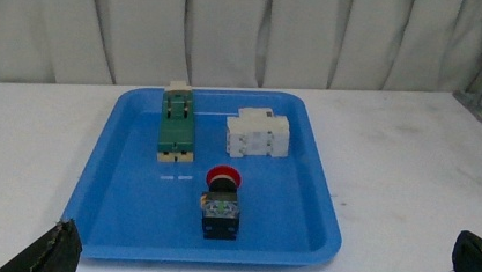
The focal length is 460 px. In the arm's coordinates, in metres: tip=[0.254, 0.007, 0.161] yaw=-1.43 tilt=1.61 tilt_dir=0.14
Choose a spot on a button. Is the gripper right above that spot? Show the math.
Button: pixel (222, 203)
Going straight down, the gripper lands: below the image
Offset right in the image ≈ 0.004 m
Offset up in the image ≈ 0.290 m
Image right, in the arm's axes = (cos(yaw), sin(yaw)) = (cos(-1.43), sin(-1.43)) = (0.140, -0.990)
Image up, in the arm's axes = (-sin(yaw), cos(yaw)) = (0.990, 0.140)
Move = offset right × image right + offset up × image up = 0.004 × (0.140, -0.990) + 0.290 × (0.990, 0.140) = (0.288, 0.037) m
Target = tip + move = (0.254, 0.007) + (0.288, 0.037) = (0.542, 0.044) m
Length of the move = √(0.288² + 0.037²) = 0.290 m
Lined up (within 0.02 m)? 0.290 ≥ 0.02, so no
